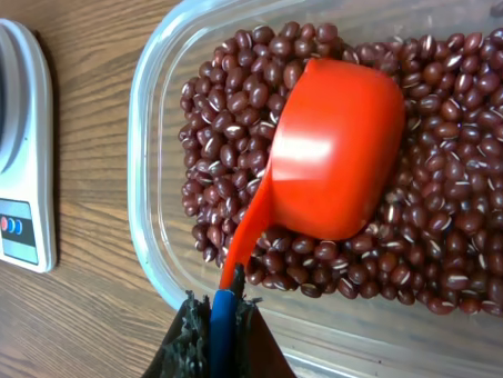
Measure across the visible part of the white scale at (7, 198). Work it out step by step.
True span ≈ 21.1 cm
Edges: (3, 20), (9, 262)
Span in the image = √((9 - 3)² + (262 - 20)²) = 242 px
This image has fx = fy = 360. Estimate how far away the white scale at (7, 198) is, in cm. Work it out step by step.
Depth = focal length · true span / span in the image = 360 · 21.1 / 242 = 31.4 cm
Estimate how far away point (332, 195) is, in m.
0.107
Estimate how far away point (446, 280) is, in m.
0.109
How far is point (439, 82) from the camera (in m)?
0.114
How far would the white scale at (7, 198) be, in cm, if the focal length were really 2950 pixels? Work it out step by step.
Depth = focal length · true span / span in the image = 2950 · 21.1 / 242 = 257.2 cm
